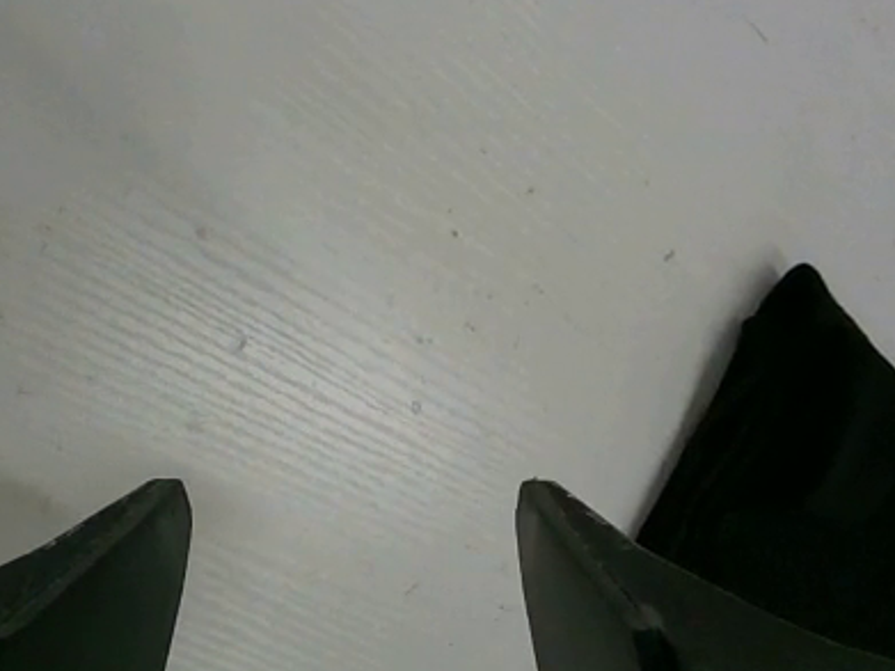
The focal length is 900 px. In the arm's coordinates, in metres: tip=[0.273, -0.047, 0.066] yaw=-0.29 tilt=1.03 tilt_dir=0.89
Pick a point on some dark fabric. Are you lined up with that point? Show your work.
Dark fabric: at (822, 498)
Where the gripper would land if lowered straight down: (221, 485)
Gap right in the image ≈ 0.199 m
Gap up in the image ≈ -0.010 m
Image right, in the arm's axes = (cos(yaw), sin(yaw)) = (cos(-0.29), sin(-0.29)) = (0.958, -0.286)
Image up, in the arm's axes = (-sin(yaw), cos(yaw)) = (0.286, 0.958)
Move = gap right × image right + gap up × image up = 0.199 × (0.958, -0.286) + (-0.010) × (0.286, 0.958) = (0.188, -0.066) m
Target = tip + move = (0.273, -0.047) + (0.188, -0.066) = (0.461, -0.113) m
Distance to move = √(0.188² + (-0.066)²) = 0.199 m
Lined up (within 0.02 m)? 0.199 ≥ 0.02, so no
